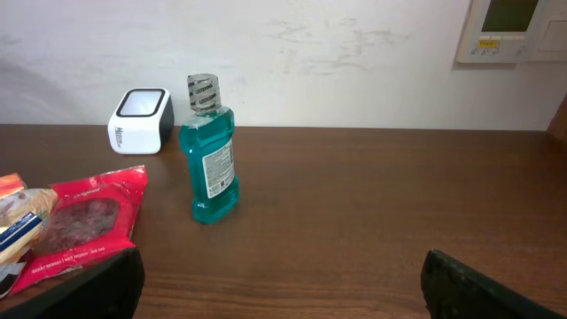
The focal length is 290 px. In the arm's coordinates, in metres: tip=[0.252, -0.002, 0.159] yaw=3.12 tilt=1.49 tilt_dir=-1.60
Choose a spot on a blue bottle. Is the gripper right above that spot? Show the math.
Blue bottle: pixel (207, 128)
Spot straight below the gripper: below the picture
Offset right in the picture: about -0.078 m
Offset up in the picture: about 0.212 m
Picture right, in the arm's axes = (cos(yaw), sin(yaw)) = (cos(3.12), sin(3.12)) = (-1.000, 0.022)
Picture up, in the arm's axes = (-sin(yaw), cos(yaw)) = (-0.022, -1.000)
Move = offset right * picture right + offset up * picture up = -0.078 * (-1.000, 0.022) + 0.212 * (-0.022, -1.000) = (0.073, -0.214) m
Goal = tip + move = (0.252, -0.002) + (0.073, -0.214) = (0.325, -0.216) m
Distance to move = sqrt(0.073^2 + (-0.214)^2) = 0.226 m
Lined up (within 0.02 m)? 0.226 >= 0.02, so no
